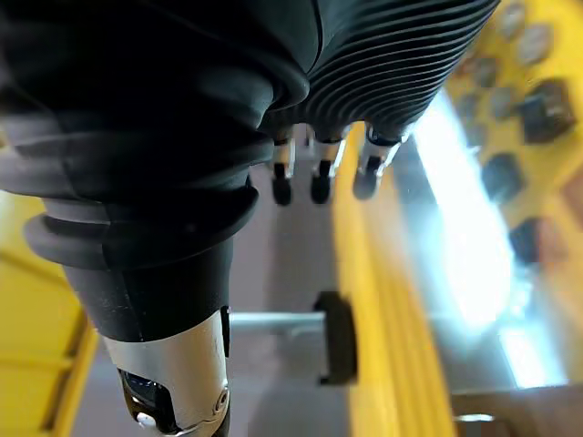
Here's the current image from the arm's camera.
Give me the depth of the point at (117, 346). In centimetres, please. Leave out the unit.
8.4

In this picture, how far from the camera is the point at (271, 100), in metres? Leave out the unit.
0.072

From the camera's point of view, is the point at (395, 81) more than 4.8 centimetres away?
Yes

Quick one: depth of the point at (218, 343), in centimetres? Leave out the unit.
9.6

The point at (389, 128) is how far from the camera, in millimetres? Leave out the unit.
127

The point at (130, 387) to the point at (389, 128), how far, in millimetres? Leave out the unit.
146

